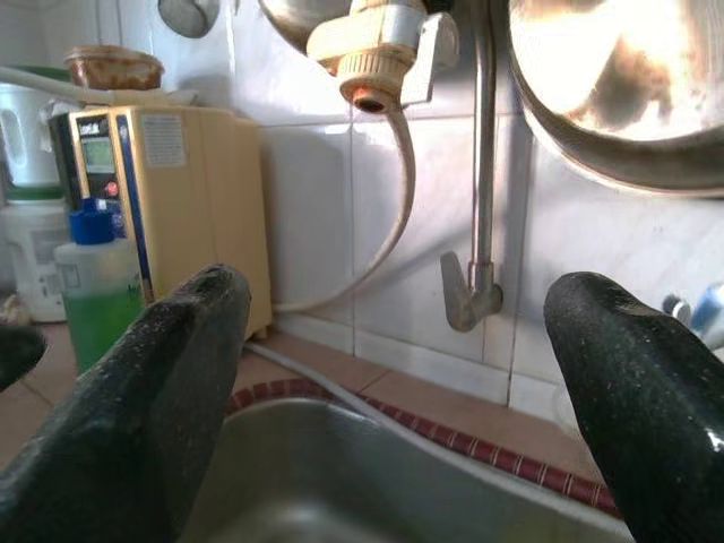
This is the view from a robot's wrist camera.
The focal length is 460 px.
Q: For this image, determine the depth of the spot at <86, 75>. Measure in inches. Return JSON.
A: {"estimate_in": 20.2}
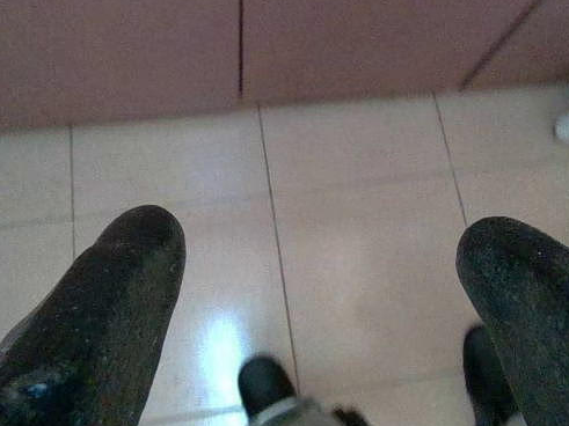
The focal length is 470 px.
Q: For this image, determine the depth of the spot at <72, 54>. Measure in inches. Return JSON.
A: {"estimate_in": 20.3}
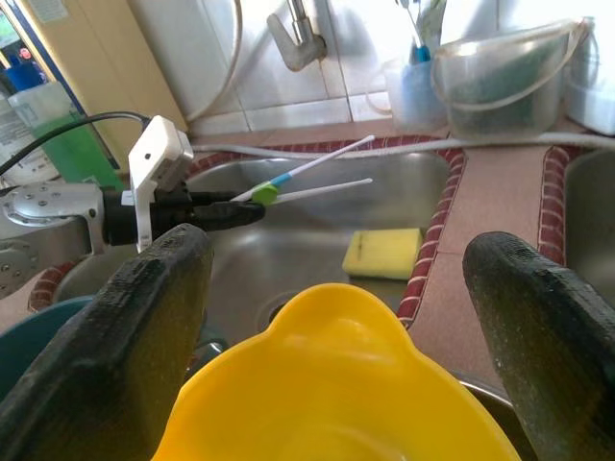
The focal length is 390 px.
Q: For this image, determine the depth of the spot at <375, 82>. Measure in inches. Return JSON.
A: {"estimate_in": 19.6}
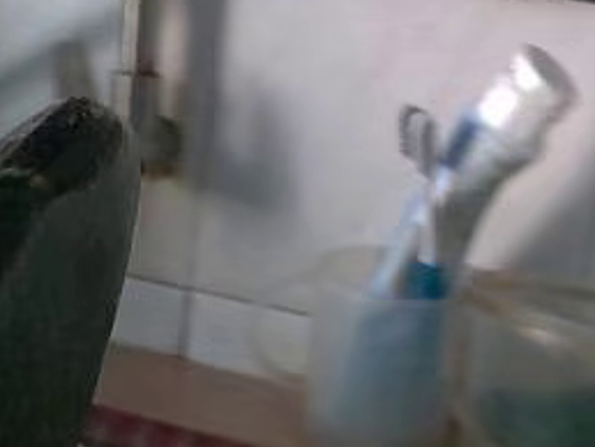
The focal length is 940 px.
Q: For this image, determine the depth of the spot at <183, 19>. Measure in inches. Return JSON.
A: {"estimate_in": 17.4}
